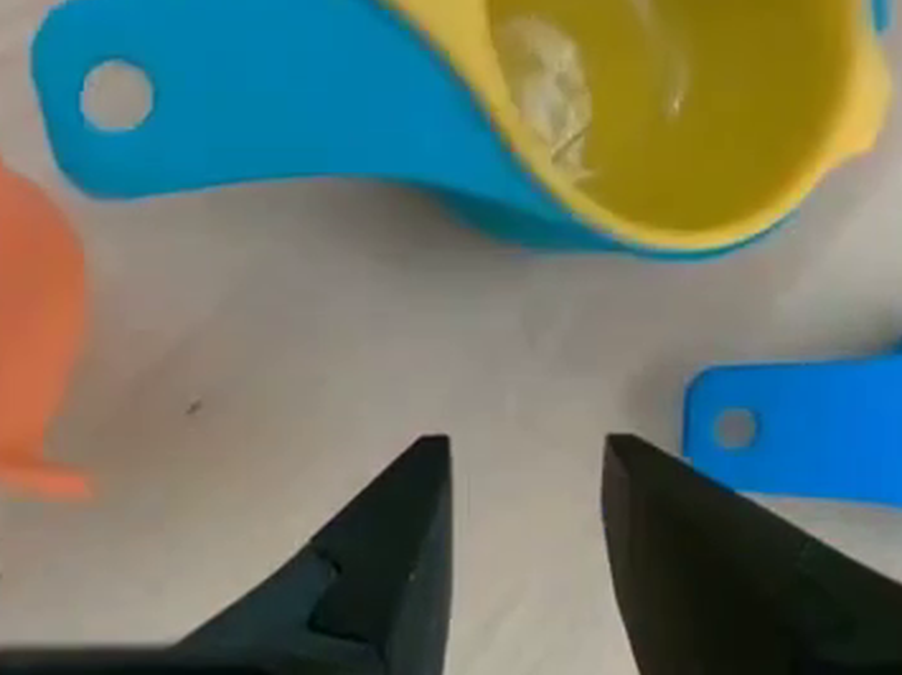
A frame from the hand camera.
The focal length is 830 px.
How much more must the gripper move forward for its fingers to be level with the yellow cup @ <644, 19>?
3.9 inches
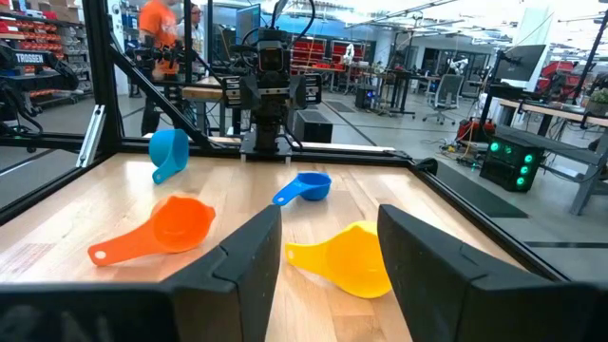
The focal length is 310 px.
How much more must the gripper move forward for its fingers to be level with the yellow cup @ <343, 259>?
7.8 inches
